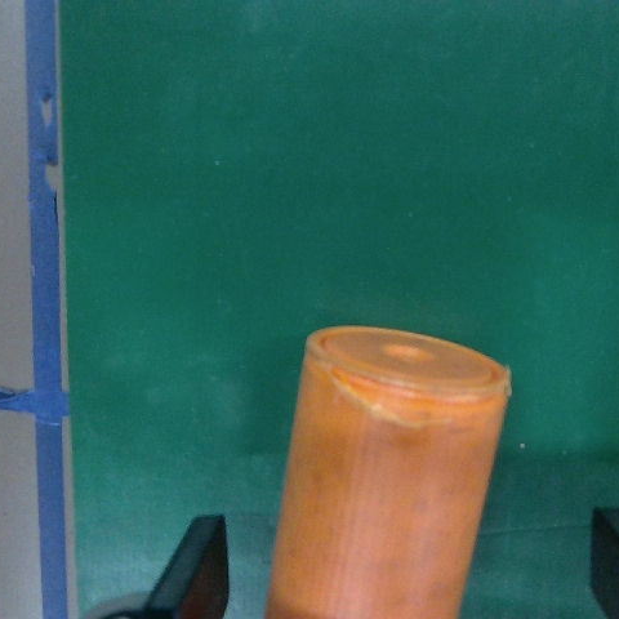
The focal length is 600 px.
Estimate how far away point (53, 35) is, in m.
0.20
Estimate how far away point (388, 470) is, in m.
0.13
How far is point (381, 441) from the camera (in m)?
0.13
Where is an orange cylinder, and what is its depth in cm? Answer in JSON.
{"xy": [400, 412], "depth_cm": 12.7}
